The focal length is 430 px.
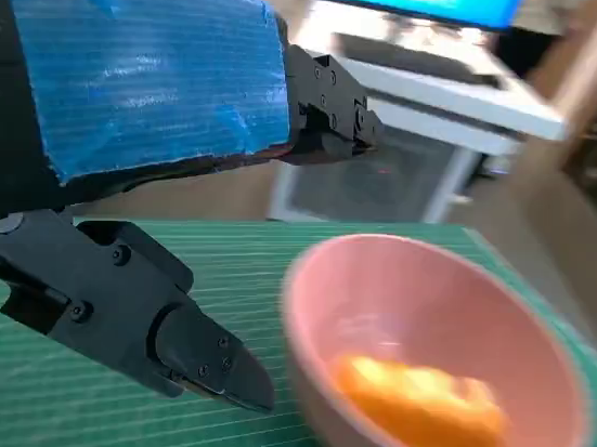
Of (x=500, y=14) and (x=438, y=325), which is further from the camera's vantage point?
(x=500, y=14)

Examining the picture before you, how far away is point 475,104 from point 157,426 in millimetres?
1087

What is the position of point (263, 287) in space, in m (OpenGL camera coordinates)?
(-0.033, -0.060, -0.405)

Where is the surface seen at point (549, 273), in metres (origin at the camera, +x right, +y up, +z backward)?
(1.198, -0.237, -2.042)

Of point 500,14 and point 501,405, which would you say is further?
point 500,14

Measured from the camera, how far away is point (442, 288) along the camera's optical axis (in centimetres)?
36.6

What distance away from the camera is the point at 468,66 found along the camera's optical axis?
127.4 centimetres

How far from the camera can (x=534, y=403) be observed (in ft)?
0.941

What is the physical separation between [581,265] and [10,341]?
2480mm

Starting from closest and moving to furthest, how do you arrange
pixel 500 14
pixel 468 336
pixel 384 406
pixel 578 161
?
pixel 384 406, pixel 468 336, pixel 500 14, pixel 578 161

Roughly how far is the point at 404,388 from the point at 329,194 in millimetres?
1272

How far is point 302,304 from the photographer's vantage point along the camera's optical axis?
0.923ft

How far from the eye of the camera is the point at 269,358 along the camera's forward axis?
341mm

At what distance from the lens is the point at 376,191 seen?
1.488 metres

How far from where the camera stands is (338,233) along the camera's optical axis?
51.3 cm

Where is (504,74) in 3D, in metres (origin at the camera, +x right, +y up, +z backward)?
(0.670, 0.487, -1.374)

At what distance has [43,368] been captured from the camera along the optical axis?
285 mm

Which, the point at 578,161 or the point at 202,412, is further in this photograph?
the point at 578,161

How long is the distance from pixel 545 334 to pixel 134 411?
0.294m

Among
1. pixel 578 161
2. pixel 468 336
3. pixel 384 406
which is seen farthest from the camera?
pixel 578 161

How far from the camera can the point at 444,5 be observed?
116.8 cm

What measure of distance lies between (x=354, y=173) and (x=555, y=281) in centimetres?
122.5

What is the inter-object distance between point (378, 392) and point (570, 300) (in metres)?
2.035
